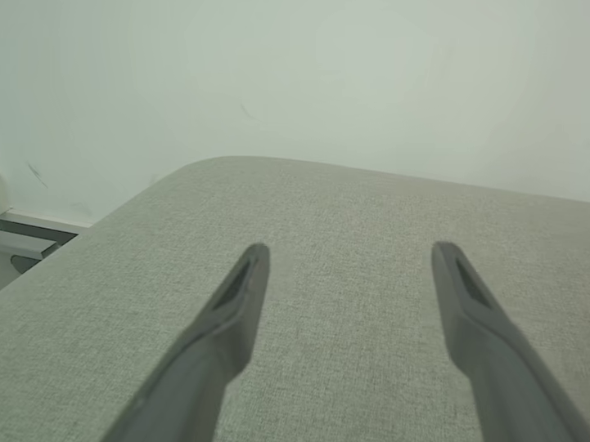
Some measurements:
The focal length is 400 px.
The distance from the camera to the spot at x=323, y=294 is 28 cm.
Measured from the camera, the spot at x=127, y=215 sits behind the spot at x=68, y=341 by 15 cm.
Looking through the camera, the spot at x=25, y=370 is about 25 cm away.
Between the spot at x=137, y=189 and the spot at x=84, y=338, the more distant from the lens is the spot at x=137, y=189.
In this image, the depth of the spot at x=493, y=191 is roughly 44 cm.
